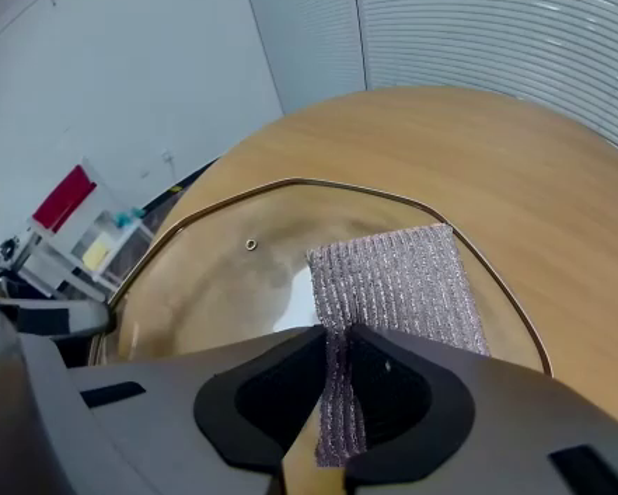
The spot at <321, 236> is how far from the camera? (Unit: m) No need to be exact. Answer in a sentence.
Answer: The estimated depth of the spot at <321, 236> from the camera is 0.22 metres.
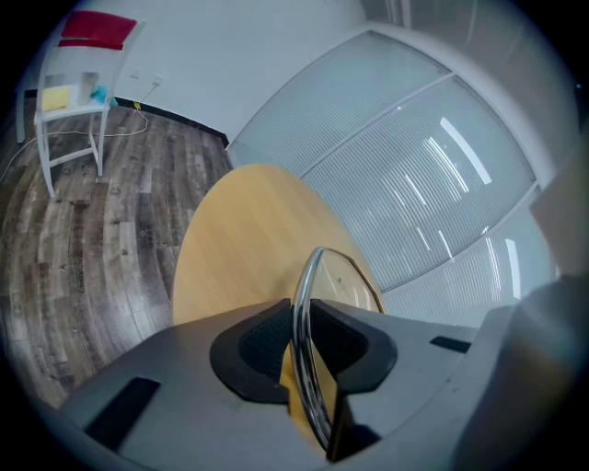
The spot at <185, 201> is how far from the camera? (Unit: m) No need to be exact. Answer in a sentence.
Answer: The estimated depth of the spot at <185, 201> from the camera is 0.82 metres.
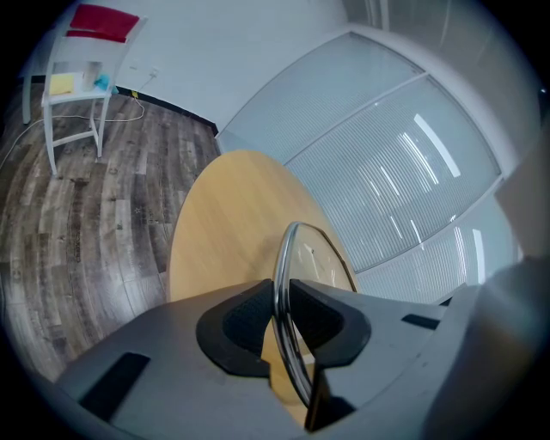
The spot at <270, 118> is how far from the camera? (Unit: m) No need to be exact. Answer in a sentence.
Answer: The estimated depth of the spot at <270, 118> from the camera is 1.16 metres.
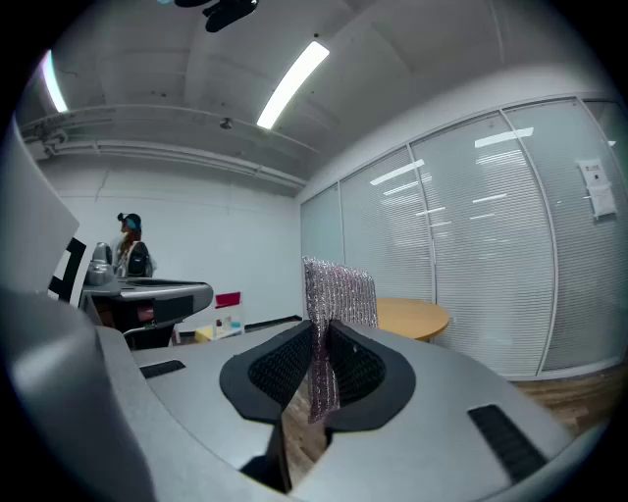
The spot at <357, 293> is how far from the camera? (Unit: m) No need to be exact. Answer in a sentence.
Answer: The estimated depth of the spot at <357, 293> from the camera is 0.13 metres.
